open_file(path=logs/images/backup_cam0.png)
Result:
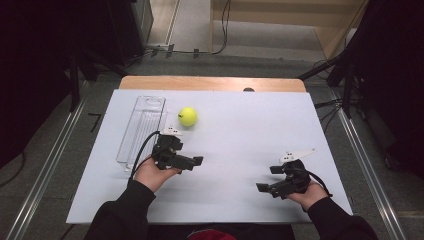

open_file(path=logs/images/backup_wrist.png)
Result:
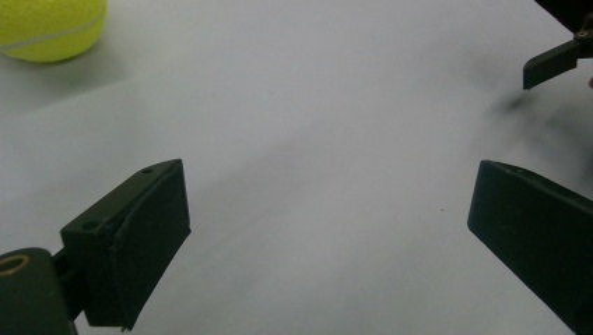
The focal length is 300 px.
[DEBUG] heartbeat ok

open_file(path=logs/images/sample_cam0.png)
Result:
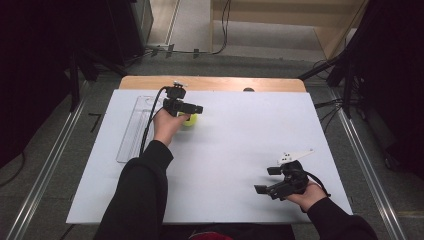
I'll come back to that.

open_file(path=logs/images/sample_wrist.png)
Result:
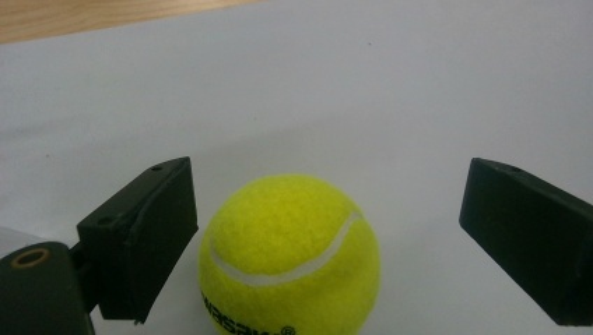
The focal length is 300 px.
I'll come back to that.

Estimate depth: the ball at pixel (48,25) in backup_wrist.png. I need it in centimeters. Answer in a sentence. The camera is separated from the ball at pixel (48,25) in backup_wrist.png by 13.5 centimetres.
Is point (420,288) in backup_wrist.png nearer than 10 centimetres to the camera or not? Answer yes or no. No
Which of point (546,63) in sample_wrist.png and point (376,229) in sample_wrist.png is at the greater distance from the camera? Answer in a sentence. Checking point (546,63) in sample_wrist.png against point (376,229) in sample_wrist.png, the farther from the camera turns out to be point (546,63) in sample_wrist.png.
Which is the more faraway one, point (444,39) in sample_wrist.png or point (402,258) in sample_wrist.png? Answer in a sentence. Depth comparison of point (444,39) in sample_wrist.png and point (402,258) in sample_wrist.png: the farther is point (444,39) in sample_wrist.png.
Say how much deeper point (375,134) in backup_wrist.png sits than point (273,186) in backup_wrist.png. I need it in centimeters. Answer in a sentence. Behind point (273,186) in backup_wrist.png, at a greater camera distance, sits point (375,134) in backup_wrist.png, by 3.9 centimetres.
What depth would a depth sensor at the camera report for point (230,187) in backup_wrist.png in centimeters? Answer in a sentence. The depth of point (230,187) in backup_wrist.png is 16.9 centimetres.
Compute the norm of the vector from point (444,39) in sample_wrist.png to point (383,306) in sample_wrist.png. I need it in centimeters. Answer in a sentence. Measured point to point, point (444,39) in sample_wrist.png and point (383,306) in sample_wrist.png are 19.4 centimetres apart.
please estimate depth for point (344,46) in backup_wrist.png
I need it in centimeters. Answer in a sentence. The distance between the lens and point (344,46) in backup_wrist.png is 24.4 centimetres.
